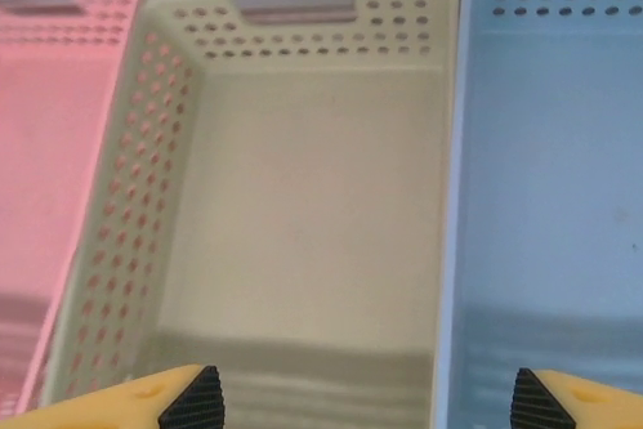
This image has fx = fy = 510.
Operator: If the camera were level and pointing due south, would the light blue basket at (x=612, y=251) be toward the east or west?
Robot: West
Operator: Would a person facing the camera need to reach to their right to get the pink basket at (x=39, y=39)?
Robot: Yes
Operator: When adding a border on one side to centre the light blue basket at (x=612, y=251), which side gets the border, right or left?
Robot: Right
